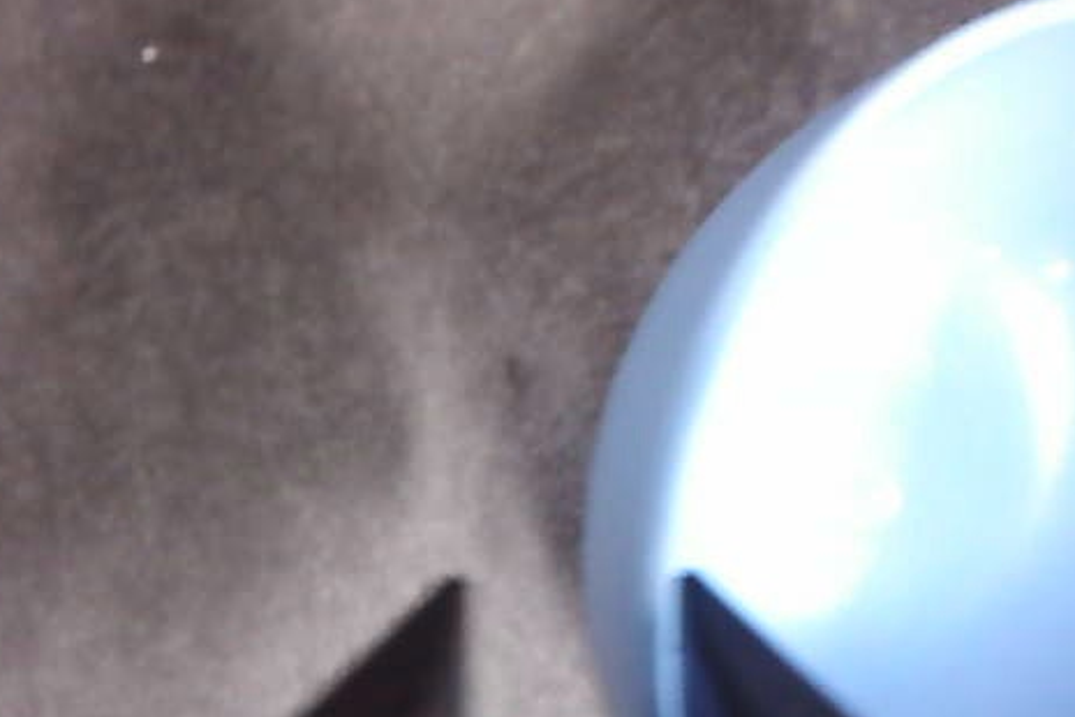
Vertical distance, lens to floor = 146 mm
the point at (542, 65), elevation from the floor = 0 mm
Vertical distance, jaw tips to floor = 36 mm
